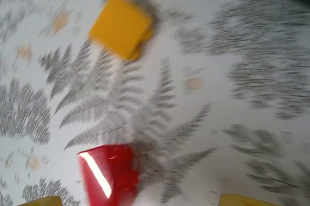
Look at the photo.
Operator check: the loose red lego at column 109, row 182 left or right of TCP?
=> left
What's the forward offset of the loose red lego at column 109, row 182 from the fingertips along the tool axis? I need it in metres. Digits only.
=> 0.024
